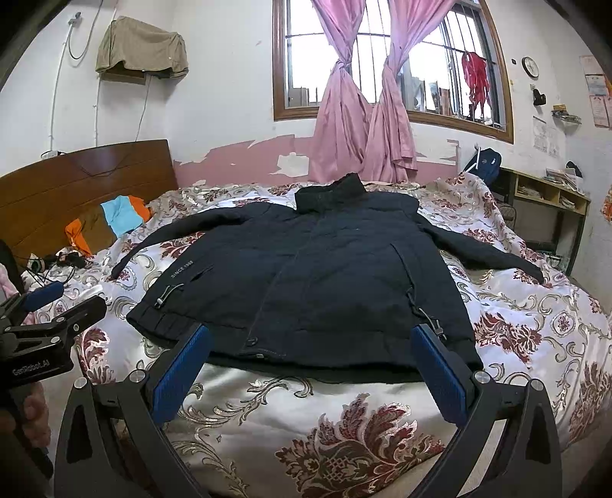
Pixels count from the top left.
[request] How long would a straight line from the spot at pixel (469, 156) to the spot at pixel (217, 339) be?
A) 2.97 m B) 1.71 m
[reply] B
[request] How long would a straight line from the spot at pixel (372, 97) to the spot at pixel (235, 119) be?
A) 0.94 m B) 1.39 m
[reply] A
[request] How long would a straight line from the spot at pixel (260, 79) to the spot at pixel (289, 97) be?
A) 0.24 m B) 0.16 m C) 0.35 m
[reply] A
[request] I need to know if the spot at pixel (372, 97) is closer than 0.71 m to the camera.
A) No B) Yes
[reply] A
[request] does the spot at pixel (289, 97) sit further than 2 m away from the lens
A) Yes B) No
[reply] B
[request] Tell me how far into the scene the spot at pixel (217, 339) sits, measured from the camera.
A) 0.12 m B) 0.27 m C) 0.06 m D) 0.59 m
[reply] B
[request] Tell me the distance from the camera to the spot at pixel (235, 119).
A) 5.20 m B) 2.67 m C) 0.70 m D) 1.37 m
[reply] D
